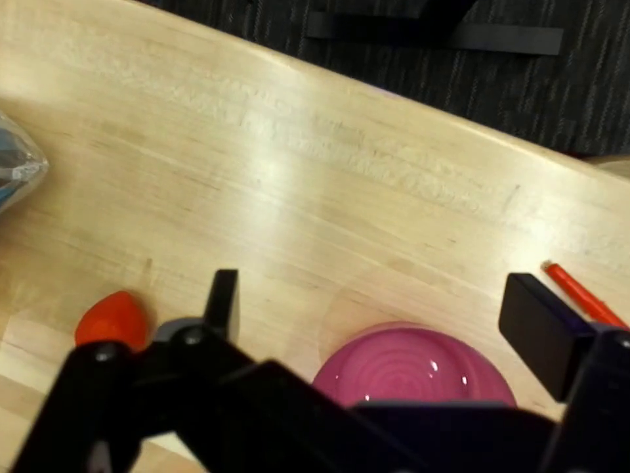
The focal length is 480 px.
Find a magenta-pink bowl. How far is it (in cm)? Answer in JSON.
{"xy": [414, 368], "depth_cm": 31.6}
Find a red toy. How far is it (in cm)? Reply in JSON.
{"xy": [113, 319], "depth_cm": 32.0}
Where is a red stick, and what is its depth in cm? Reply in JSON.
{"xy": [585, 296], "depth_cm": 28.5}
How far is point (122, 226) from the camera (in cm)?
33.8
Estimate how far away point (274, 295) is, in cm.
32.8
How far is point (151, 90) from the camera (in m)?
0.321
